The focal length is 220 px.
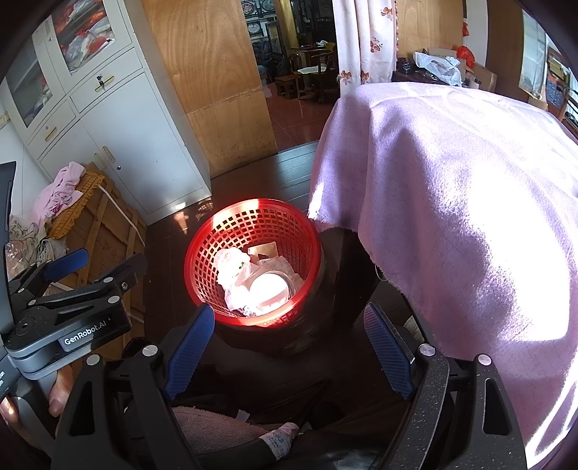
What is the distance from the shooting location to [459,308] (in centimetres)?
8.9

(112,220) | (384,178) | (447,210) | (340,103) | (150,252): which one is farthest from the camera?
(150,252)

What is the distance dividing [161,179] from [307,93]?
233.5 centimetres

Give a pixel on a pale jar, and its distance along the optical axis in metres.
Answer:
(270, 287), 0.360 metres

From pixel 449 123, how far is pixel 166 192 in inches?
52.16

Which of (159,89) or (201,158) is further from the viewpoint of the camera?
(201,158)

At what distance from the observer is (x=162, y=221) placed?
1.216m

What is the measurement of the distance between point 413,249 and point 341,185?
86 mm

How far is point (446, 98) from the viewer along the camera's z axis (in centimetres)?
12.6

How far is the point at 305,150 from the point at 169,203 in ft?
3.182

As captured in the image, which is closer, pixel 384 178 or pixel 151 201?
pixel 384 178

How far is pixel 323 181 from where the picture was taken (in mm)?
189

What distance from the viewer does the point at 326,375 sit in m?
0.671

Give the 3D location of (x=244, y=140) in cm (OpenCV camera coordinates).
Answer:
(-32.2, -74.5, 141.7)

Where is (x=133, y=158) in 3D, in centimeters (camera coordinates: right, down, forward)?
(-79.8, -44.6, 85.8)

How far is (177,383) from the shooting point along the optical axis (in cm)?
6.2

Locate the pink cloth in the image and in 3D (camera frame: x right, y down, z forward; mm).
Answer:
[452,199], at (82, -24, 89)

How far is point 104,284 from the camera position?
0.317 ft

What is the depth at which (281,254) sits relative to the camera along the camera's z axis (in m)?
0.439
